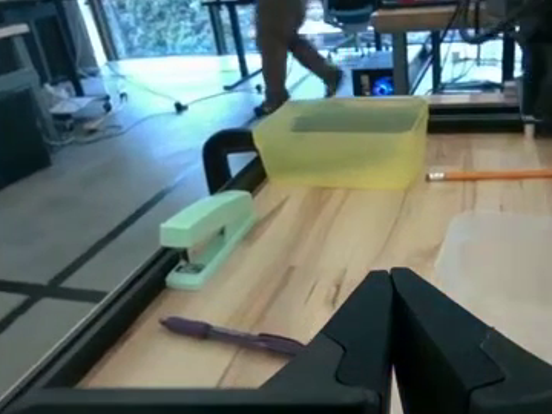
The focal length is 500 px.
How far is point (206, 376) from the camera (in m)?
0.318
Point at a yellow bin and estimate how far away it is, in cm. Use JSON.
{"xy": [341, 143], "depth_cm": 53.2}
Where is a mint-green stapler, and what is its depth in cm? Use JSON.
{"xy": [204, 230], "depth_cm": 41.7}
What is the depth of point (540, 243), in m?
0.338
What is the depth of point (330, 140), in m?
0.535
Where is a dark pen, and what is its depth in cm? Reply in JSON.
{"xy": [184, 327], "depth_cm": 35.4}
